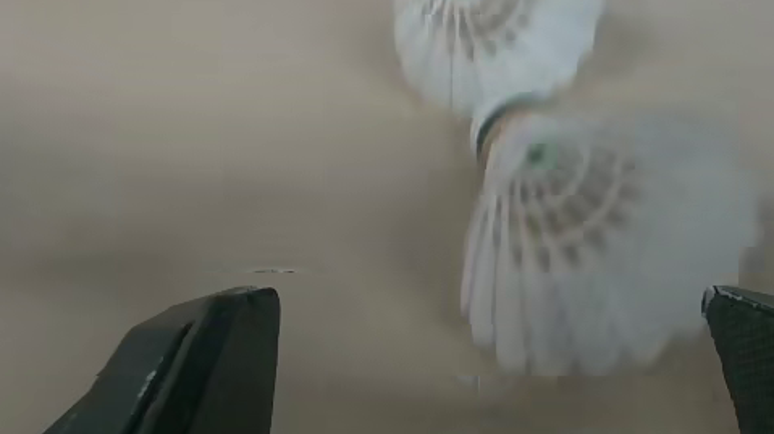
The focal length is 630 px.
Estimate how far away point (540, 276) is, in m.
0.14
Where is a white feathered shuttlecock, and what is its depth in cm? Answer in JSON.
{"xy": [606, 223], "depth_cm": 14.0}
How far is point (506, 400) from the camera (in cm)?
12.4
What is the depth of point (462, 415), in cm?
12.0
